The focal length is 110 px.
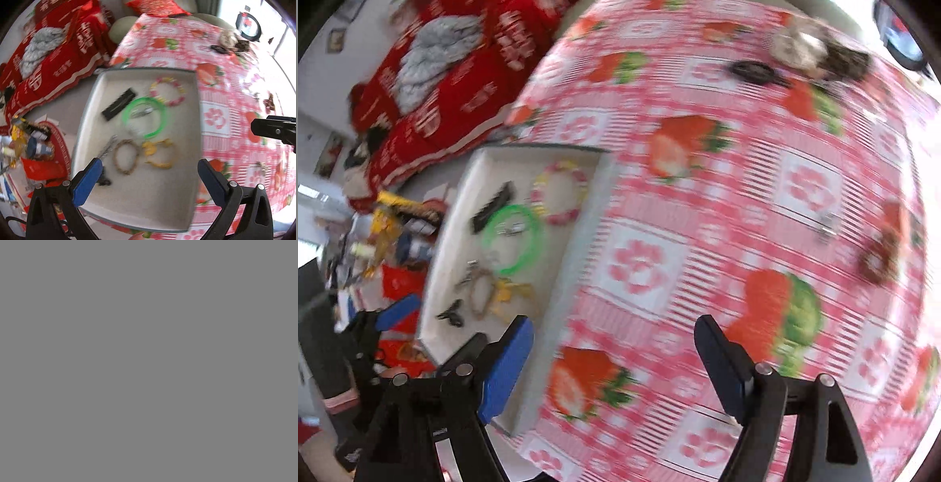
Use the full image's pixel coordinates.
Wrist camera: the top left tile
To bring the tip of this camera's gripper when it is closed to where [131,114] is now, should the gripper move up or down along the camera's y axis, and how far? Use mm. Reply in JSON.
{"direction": "up", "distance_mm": 56}

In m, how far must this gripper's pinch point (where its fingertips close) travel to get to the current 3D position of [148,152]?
0.056

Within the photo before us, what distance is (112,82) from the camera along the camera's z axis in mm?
249

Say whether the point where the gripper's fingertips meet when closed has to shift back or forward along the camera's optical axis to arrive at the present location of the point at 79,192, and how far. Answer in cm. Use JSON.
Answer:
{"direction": "back", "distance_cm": 7.2}

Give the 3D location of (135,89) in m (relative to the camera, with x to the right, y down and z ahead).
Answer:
(-0.028, -0.079, 0.233)

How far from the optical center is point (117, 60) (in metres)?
0.282

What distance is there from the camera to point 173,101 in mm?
212

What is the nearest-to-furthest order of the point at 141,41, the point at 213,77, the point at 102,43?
the point at 213,77, the point at 141,41, the point at 102,43

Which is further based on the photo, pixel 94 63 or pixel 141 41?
pixel 94 63

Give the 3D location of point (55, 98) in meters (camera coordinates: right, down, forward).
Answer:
(-1.102, -0.328, 0.987)

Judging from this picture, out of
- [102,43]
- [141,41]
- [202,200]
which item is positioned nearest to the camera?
[202,200]

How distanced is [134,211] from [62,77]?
117.2 centimetres

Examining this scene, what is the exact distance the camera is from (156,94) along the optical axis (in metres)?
0.218

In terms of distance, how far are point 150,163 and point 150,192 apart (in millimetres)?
51

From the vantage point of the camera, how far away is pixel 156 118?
207mm

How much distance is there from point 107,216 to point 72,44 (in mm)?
1048

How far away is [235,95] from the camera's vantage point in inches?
8.28

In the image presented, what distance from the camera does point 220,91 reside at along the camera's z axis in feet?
0.712

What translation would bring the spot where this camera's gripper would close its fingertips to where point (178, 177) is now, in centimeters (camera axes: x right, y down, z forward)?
(4.8, 5.0, 4.0)

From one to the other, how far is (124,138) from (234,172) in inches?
8.78

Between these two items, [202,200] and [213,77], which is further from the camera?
[213,77]

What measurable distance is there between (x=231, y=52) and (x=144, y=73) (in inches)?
13.52

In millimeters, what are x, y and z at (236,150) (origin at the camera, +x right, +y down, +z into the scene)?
(173, 48, 175)

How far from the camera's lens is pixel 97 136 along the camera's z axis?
0.686 ft

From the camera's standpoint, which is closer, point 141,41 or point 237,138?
point 237,138

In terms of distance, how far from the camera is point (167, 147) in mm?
189

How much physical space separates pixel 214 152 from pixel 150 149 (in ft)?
0.384
